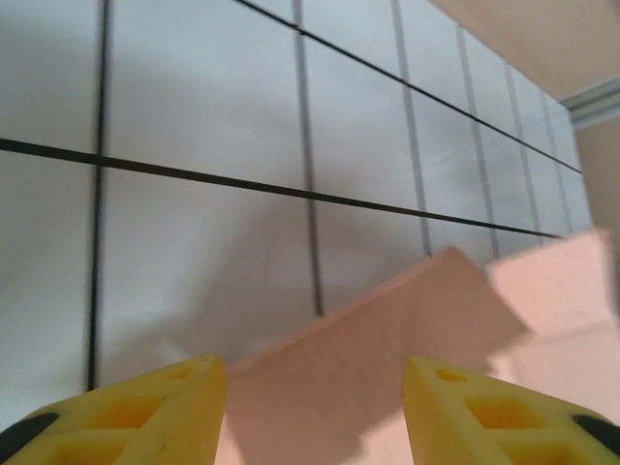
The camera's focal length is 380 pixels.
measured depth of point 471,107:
0.346m
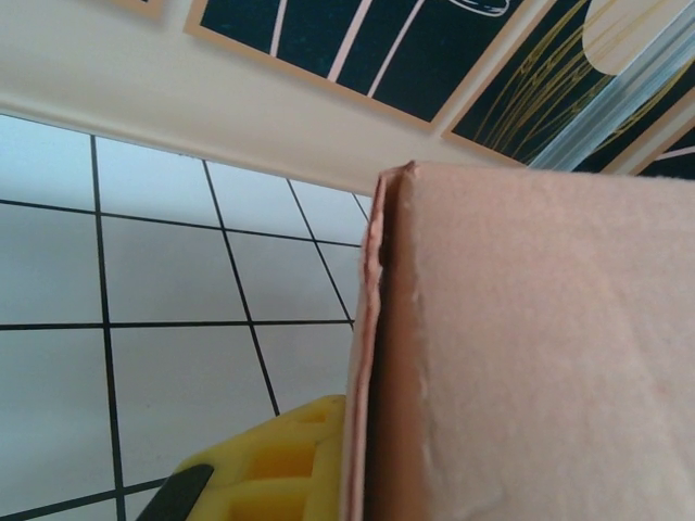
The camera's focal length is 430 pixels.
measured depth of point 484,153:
0.651m
